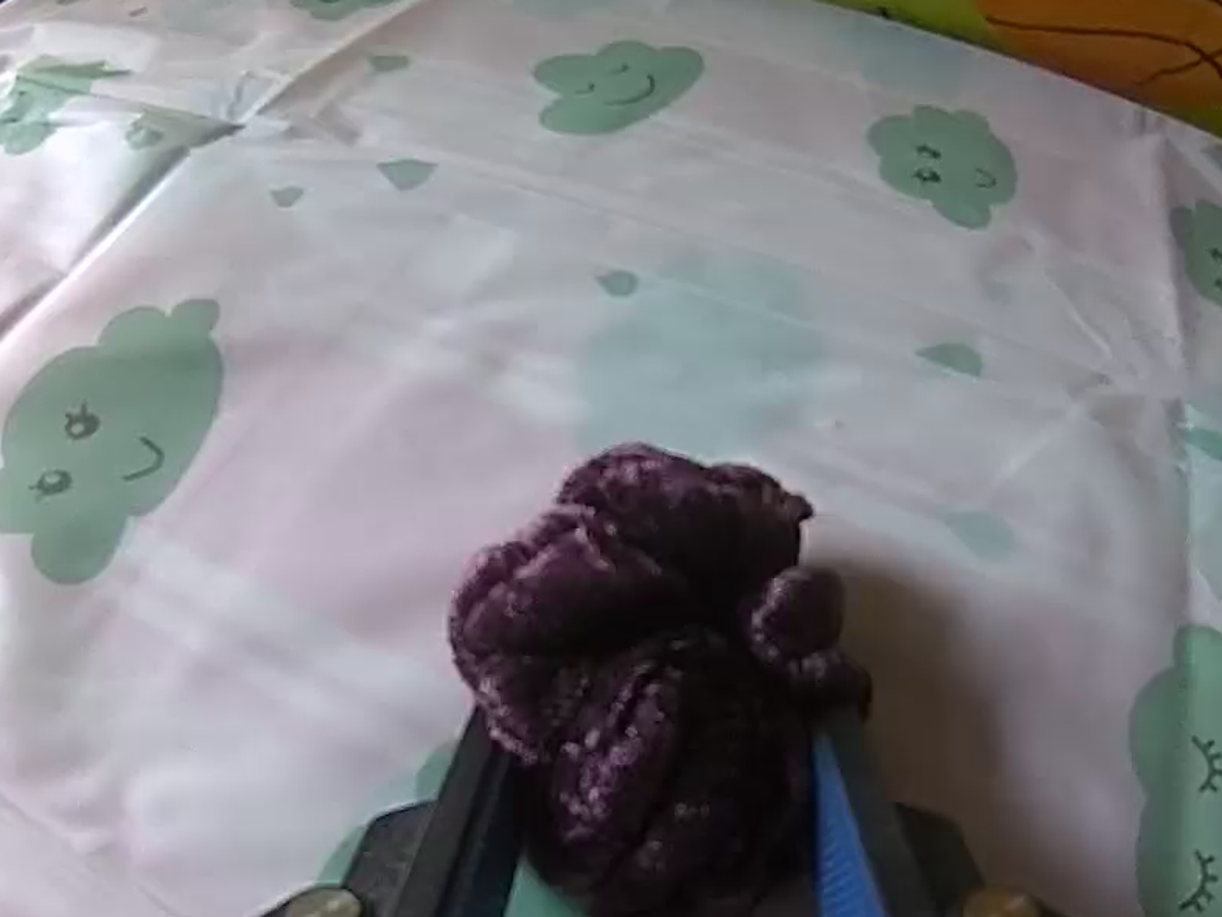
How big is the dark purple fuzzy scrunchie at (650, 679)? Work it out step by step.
Physical size ≈ 6.0 cm
Opposite edges: (584, 462), (753, 900)
Size in the image = √((753 − 584)² + (900 − 462)²) = 469 px
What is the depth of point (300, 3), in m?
0.286
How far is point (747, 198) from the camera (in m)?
0.224
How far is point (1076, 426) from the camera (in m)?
0.183
